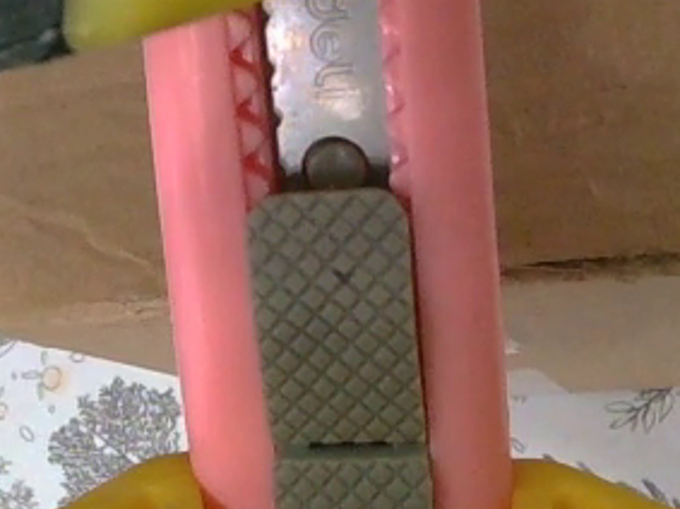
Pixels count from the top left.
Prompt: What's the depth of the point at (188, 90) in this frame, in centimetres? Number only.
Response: 7.3

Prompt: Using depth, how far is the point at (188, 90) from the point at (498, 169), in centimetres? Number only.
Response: 7.9

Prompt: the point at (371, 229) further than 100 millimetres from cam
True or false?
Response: false

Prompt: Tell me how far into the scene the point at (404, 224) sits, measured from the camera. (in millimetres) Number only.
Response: 73

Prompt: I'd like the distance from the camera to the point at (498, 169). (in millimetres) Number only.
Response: 144

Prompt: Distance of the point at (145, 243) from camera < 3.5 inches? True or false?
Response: false

